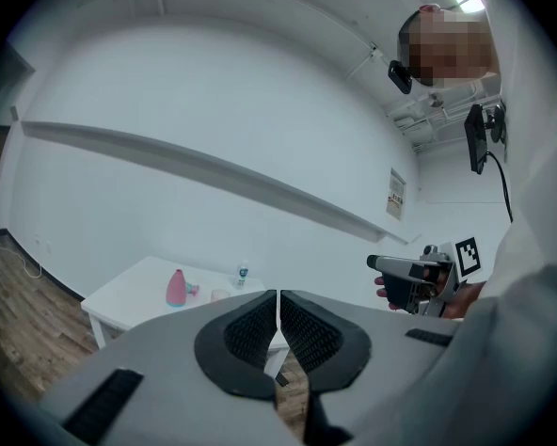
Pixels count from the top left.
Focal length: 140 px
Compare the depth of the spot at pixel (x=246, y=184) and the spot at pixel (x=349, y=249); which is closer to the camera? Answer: The spot at pixel (x=246, y=184)
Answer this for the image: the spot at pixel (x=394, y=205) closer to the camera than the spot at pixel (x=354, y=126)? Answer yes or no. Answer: No
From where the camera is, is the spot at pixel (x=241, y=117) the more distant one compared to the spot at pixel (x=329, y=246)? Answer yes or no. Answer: No
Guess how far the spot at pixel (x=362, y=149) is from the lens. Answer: 1.199 meters
